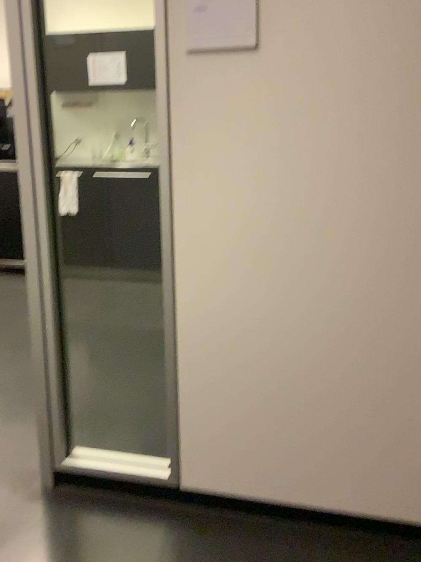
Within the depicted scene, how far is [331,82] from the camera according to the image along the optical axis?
72.5 inches

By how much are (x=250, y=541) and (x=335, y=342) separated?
0.68m

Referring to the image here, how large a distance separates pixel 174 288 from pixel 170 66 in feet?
2.21

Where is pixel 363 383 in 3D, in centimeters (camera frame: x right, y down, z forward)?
(46, 30, 204)

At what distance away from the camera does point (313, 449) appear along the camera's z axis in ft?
7.05

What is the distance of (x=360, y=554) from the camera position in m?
2.07

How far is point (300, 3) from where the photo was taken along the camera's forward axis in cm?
181

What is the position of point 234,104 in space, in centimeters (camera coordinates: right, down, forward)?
(7, -51, 193)

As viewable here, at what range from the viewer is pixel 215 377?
7.12 feet

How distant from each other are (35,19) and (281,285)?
1118 millimetres

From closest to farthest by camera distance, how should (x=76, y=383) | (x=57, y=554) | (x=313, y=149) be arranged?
(x=313, y=149)
(x=57, y=554)
(x=76, y=383)

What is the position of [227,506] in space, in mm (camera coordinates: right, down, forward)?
(57, 749, 2294)

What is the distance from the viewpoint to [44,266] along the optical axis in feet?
7.33

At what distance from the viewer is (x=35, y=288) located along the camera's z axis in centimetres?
226

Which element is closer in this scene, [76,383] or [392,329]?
[392,329]

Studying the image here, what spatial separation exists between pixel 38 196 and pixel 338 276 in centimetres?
98

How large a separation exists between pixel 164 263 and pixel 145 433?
1.00 meters

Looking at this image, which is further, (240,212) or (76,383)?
(76,383)

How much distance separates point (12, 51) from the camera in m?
2.03

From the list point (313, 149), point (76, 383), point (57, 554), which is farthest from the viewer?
point (76, 383)

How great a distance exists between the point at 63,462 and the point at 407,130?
1616 mm

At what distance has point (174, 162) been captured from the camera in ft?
6.60
